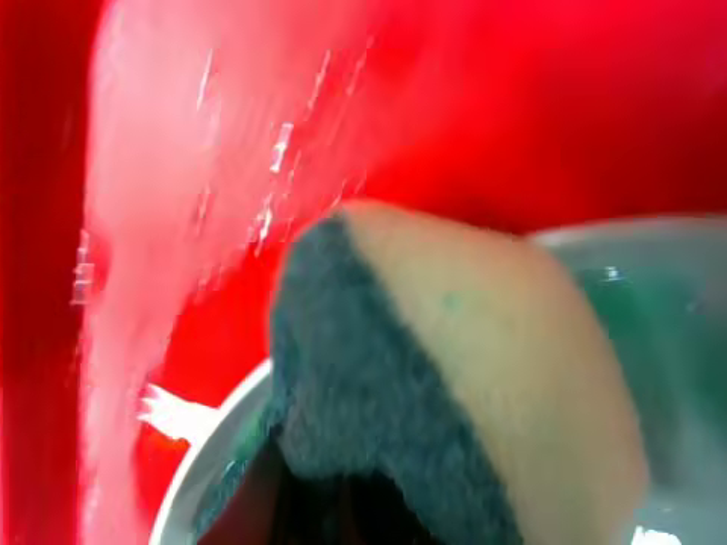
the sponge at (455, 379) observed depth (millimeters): 77
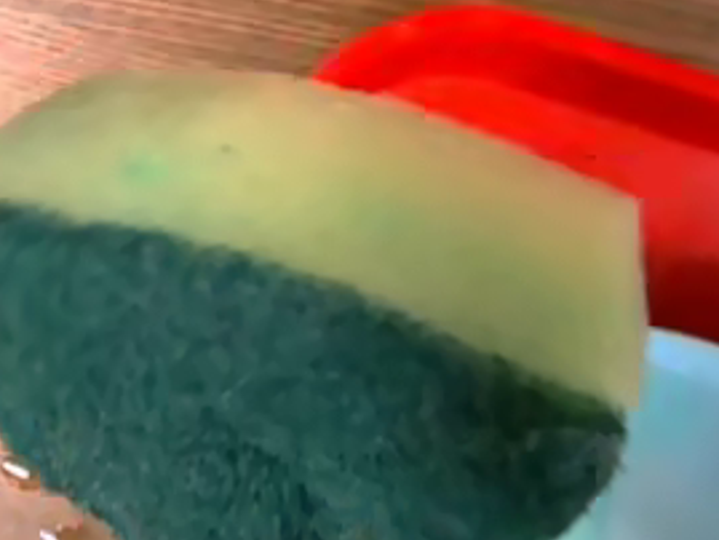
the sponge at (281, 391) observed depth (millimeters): 71
